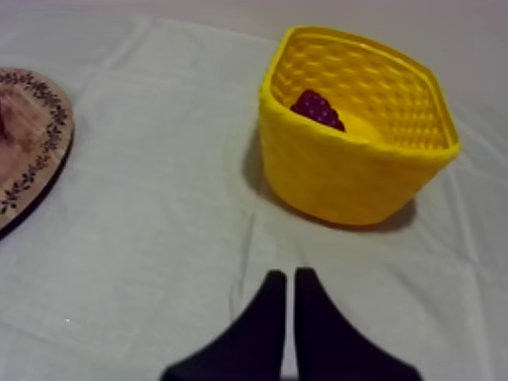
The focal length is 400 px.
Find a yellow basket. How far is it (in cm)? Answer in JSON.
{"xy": [350, 177], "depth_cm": 30.6}
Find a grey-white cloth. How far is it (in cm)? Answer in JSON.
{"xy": [137, 253], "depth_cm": 28.5}
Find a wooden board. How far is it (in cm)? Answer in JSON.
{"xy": [25, 152], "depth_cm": 31.0}
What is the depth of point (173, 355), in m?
0.24
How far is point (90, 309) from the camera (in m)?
0.24
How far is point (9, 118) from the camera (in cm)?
33.8
